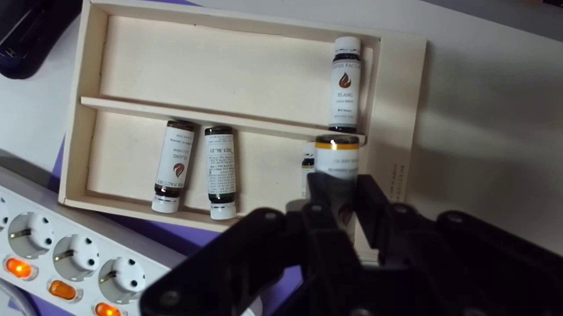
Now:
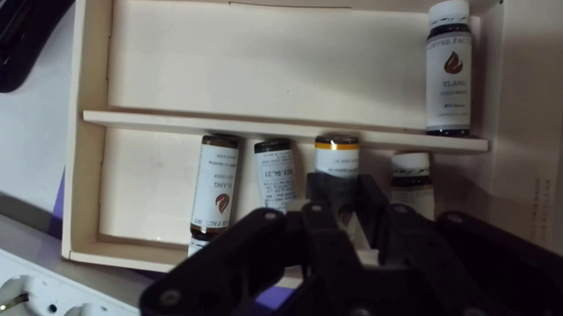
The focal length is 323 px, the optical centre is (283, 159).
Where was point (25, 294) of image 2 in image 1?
[29, 229]
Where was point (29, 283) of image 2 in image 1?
[32, 221]
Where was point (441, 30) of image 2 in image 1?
[340, 57]
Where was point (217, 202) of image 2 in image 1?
[174, 168]
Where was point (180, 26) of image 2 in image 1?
[158, 39]
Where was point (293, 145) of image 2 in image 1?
[234, 132]
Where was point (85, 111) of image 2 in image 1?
[82, 97]
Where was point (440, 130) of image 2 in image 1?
[336, 126]
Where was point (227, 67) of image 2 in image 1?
[190, 72]
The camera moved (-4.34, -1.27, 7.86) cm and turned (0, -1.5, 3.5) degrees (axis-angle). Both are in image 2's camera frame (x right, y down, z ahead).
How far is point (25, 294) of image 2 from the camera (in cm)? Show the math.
In image 1: (29, 229)
Lens distortion: small
With the camera's turn undone = (29, 229) rotated by (0, 1.5, -3.5) degrees = (47, 242)
Parallax in y = 242 - 294 = -52 px
Pixels from centre = 242 - 159 = 83 px
Depth = (focal length × move down - pixels from centre × move ahead) / parallax = (323 × (-1.27) - 83 × 7.86) / (-52) = (-410.21 - 652.38) / (-52) = -1062.59 / (-52) = 20.4 cm
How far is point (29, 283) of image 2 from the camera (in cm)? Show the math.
In image 1: (32, 221)
Lens distortion: small
With the camera's turn undone = (32, 221) rotated by (0, 1.5, -3.5) degrees = (49, 234)
Parallax in y = 234 - 283 = -49 px
Pixels from centre = 234 - 159 = 75 px
Depth = (focal length × move down - pixels from centre × move ahead) / parallax = (323 × (-1.27) - 75 × 7.86) / (-49) = (-410.21 - 589.5) / (-49) = -999.71 / (-49) = 20.4 cm
